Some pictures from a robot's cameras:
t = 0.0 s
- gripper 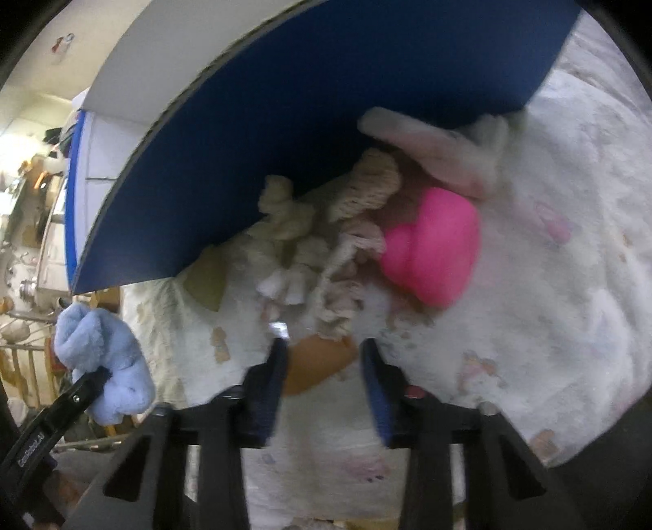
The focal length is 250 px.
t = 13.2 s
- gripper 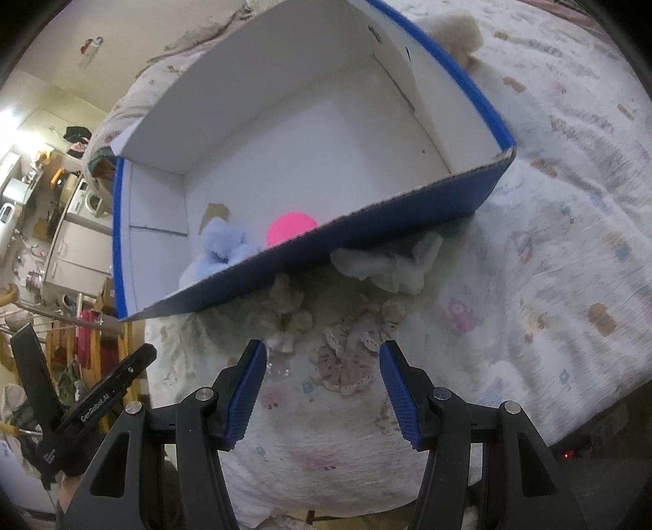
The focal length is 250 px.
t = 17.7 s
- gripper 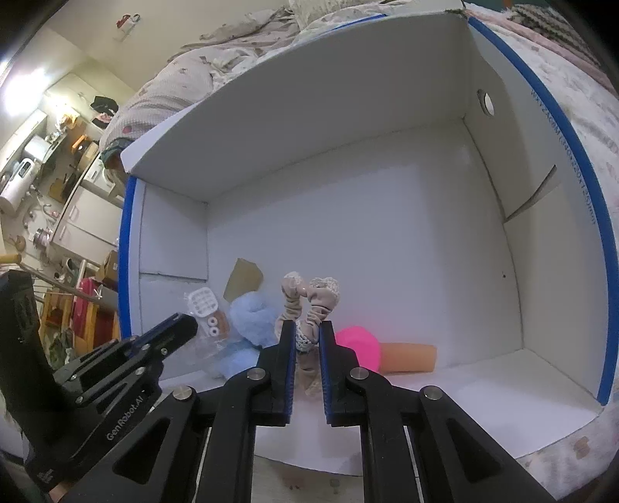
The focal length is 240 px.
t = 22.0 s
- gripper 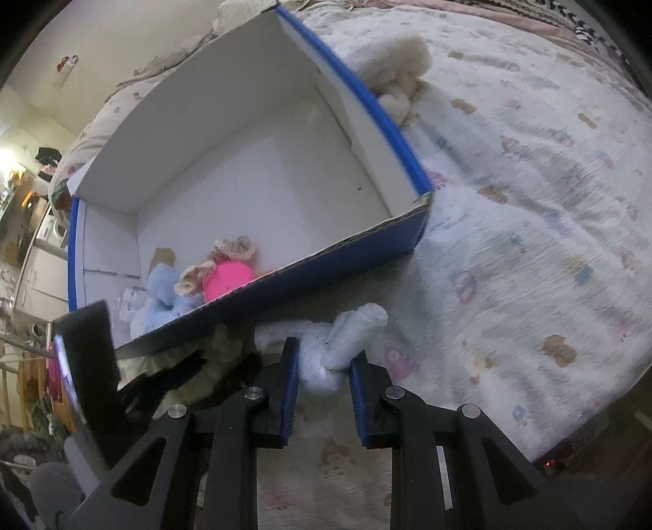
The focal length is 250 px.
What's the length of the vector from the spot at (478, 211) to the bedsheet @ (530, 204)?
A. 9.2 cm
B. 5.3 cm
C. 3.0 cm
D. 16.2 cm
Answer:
B. 5.3 cm
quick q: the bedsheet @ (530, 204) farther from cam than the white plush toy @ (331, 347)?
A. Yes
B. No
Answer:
A. Yes
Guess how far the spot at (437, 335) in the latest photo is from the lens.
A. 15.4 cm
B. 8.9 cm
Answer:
A. 15.4 cm
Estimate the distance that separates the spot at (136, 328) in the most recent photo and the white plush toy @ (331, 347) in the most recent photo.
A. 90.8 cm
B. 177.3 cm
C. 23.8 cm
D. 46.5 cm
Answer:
C. 23.8 cm
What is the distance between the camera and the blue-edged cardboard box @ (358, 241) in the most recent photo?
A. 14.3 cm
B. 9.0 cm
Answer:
B. 9.0 cm
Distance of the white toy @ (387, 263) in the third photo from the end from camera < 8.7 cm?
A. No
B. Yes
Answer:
A. No
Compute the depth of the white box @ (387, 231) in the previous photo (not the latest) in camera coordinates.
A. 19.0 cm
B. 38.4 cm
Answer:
A. 19.0 cm
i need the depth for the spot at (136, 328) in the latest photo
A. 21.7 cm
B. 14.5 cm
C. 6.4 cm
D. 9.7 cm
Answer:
A. 21.7 cm
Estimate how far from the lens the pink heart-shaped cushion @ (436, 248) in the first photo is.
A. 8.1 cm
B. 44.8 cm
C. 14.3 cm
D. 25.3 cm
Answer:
A. 8.1 cm
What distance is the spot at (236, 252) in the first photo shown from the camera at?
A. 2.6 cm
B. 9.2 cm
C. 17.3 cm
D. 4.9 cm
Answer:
C. 17.3 cm
